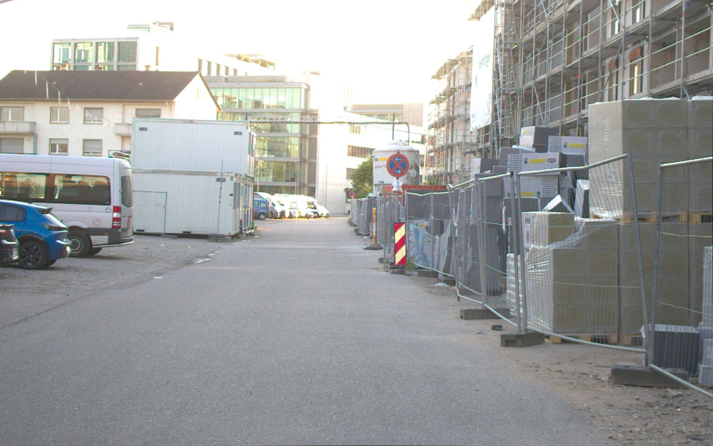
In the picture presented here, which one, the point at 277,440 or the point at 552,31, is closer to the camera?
the point at 277,440

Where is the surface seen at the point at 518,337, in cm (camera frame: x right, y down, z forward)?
(187, 134, 1448)

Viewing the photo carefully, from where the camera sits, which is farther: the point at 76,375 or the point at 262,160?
the point at 262,160

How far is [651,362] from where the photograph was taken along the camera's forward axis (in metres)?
13.3

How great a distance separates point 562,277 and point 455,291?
9114 millimetres

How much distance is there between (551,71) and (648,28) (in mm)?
19153

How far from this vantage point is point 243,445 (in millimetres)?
8287

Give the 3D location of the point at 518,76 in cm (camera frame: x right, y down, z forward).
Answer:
(749, -642, 5811)

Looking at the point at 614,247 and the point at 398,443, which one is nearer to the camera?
the point at 398,443

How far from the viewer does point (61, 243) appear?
1078 inches

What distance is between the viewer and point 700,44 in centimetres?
3498

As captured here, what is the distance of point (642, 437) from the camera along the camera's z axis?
28.9 ft

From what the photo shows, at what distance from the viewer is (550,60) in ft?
189

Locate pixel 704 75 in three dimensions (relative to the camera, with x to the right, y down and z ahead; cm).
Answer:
(824, -334, 2992)

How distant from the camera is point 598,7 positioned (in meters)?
45.1

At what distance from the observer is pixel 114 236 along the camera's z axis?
3303 centimetres

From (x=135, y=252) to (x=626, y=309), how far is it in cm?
2237

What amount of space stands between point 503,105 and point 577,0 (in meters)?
19.4

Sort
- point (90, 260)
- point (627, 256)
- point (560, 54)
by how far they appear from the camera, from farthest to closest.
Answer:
point (560, 54), point (90, 260), point (627, 256)

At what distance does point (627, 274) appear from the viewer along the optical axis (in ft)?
48.8

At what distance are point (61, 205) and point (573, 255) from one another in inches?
632

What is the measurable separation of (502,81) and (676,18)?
32039 millimetres

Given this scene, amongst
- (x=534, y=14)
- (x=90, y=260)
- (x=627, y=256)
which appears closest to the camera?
(x=627, y=256)
